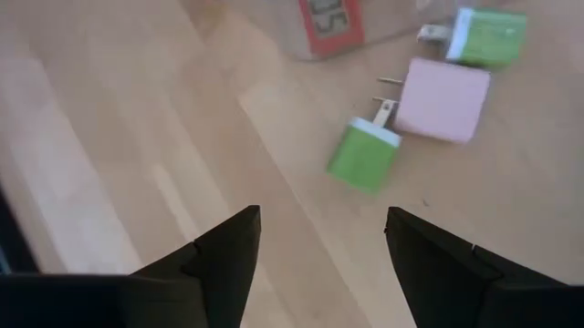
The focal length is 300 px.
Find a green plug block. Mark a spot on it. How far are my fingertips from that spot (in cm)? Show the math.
Where the fingertips would meet: at (322, 218), depth ≈ 11.0 cm
Green plug block: at (363, 156), depth ≈ 17.8 cm
Ahead = object depth − fingertip depth = 17.8 − 11.0 = 6.8 cm
Right of the fingertips ≈ 3.1 cm
Down from the fingertips ≈ -2.5 cm
Distance = √(ahead² + right² + down²) = √(6.8² + 3.1² + (-2.5)²) = 7.9 cm
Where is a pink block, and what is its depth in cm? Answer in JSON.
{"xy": [444, 98], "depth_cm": 16.9}
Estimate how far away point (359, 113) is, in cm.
20.5
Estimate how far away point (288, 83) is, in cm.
21.6
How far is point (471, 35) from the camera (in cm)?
16.1
